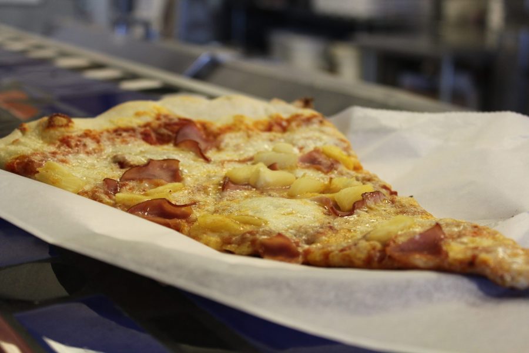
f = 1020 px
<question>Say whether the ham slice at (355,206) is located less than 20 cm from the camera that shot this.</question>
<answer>no</answer>
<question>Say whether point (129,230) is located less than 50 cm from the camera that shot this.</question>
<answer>yes</answer>
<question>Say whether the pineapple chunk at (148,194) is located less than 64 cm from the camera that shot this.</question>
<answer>yes</answer>
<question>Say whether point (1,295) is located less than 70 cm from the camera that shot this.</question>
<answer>yes</answer>
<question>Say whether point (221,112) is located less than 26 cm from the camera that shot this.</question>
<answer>no</answer>
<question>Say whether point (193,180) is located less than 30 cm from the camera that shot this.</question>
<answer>no</answer>
